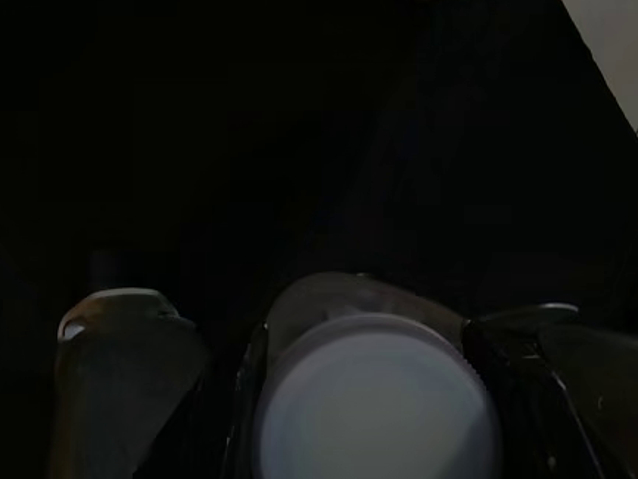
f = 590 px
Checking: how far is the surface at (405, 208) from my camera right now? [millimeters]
approx. 626 mm
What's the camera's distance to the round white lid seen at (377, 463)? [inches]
approx. 3 in
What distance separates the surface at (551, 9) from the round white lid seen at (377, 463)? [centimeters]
approx. 73 cm
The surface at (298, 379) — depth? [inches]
approx. 3 in
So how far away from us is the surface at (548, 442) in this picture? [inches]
approx. 3 in
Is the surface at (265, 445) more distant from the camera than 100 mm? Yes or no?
no
